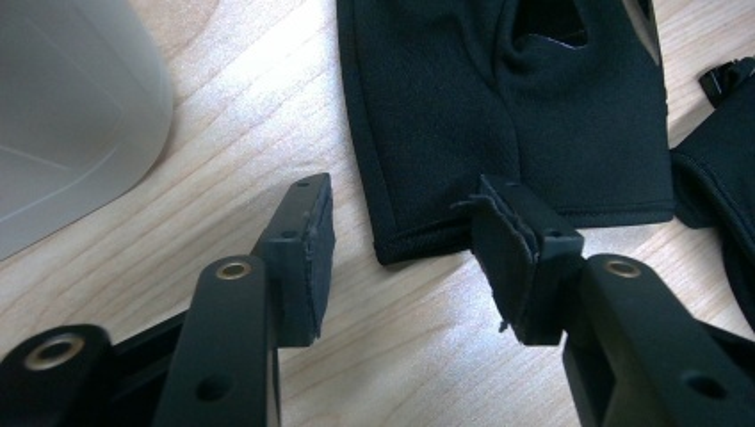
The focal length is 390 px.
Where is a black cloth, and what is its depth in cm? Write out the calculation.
Location: (506, 89)
Opposite edges: (351, 133), (662, 87)
Size in the image = sqrt((662 - 351)^2 + (133 - 87)^2) = 314 px
Physical size: about 9.0 cm
Depth = focal length * physical size / size in the image = 390 * 9.0 / 314 = 11.2 cm
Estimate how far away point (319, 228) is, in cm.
8.2
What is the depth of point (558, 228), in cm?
7.3
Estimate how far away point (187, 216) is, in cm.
10.4
